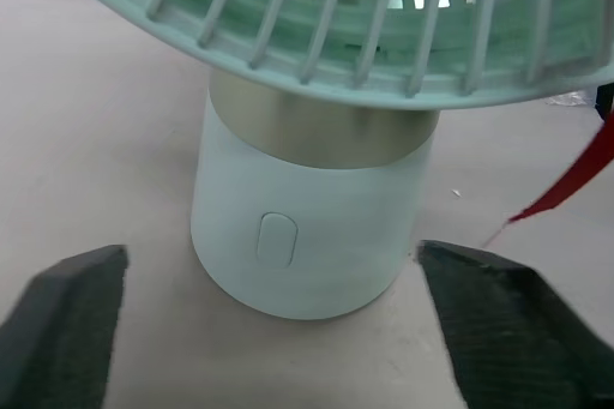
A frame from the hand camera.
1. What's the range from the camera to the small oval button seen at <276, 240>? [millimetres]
Close to 133 mm.
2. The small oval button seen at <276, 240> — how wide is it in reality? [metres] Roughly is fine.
Best guess: 0.01 m.
